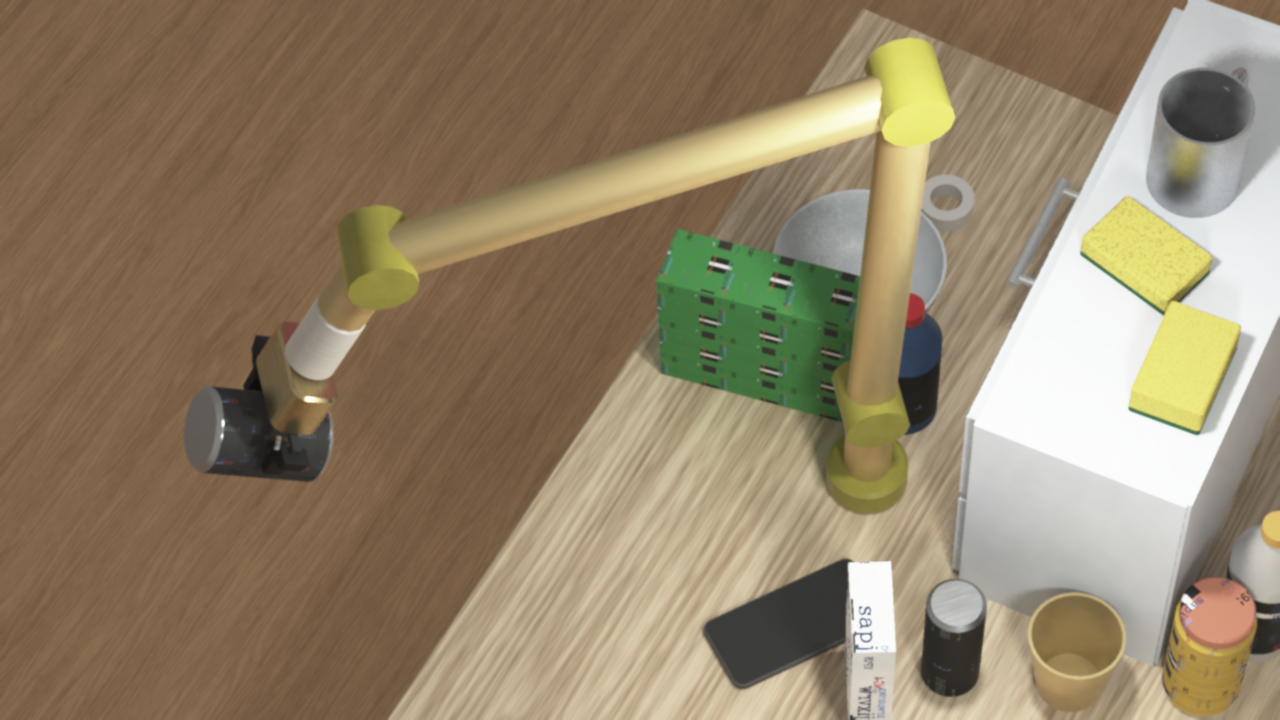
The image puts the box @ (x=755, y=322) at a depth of 3.04 m.
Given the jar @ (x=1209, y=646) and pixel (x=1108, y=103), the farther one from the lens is pixel (x=1108, y=103).
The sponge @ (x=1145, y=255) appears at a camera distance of 2.85 m.
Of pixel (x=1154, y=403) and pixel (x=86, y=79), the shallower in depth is pixel (x=1154, y=403).
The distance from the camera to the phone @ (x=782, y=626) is 3.02 m.
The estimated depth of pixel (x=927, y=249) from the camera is 3.20 m.
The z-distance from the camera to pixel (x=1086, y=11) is 4.45 m.
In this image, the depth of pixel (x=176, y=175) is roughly 4.36 m.
